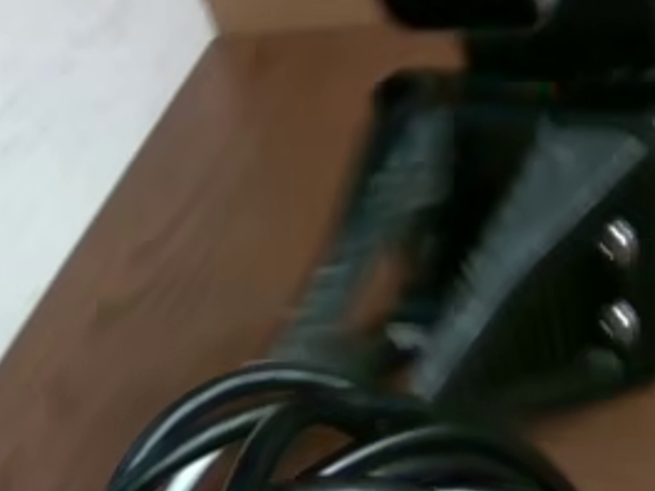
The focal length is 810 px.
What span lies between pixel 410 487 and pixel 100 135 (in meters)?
0.734

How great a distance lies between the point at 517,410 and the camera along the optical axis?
17.8 centimetres

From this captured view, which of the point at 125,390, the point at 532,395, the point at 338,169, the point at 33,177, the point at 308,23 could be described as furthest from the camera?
the point at 308,23

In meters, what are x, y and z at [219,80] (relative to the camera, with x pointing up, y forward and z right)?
(0.189, 0.932, -0.127)

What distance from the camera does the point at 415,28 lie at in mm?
199

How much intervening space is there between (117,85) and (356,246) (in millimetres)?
692

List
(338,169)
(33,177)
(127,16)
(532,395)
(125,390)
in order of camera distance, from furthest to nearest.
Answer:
(127,16) → (338,169) → (33,177) → (125,390) → (532,395)

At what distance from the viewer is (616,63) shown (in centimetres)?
20.1

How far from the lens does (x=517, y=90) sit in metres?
0.210

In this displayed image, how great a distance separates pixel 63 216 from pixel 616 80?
0.622 m

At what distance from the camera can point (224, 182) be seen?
776 mm

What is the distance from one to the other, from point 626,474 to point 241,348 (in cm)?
27.5

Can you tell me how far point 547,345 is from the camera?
0.184 meters

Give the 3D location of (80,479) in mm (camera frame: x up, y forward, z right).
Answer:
(-165, 544, -174)

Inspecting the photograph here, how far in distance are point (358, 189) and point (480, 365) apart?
56 millimetres

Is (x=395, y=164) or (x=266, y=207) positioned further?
(x=266, y=207)

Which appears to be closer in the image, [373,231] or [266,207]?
[373,231]

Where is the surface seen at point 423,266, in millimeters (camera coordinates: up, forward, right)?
(-6, 206, 23)

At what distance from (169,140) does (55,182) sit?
16.5 cm

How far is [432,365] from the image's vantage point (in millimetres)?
160

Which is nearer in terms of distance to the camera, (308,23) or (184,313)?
(184,313)

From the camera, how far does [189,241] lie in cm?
72.1

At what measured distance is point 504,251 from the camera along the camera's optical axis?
17.0 cm
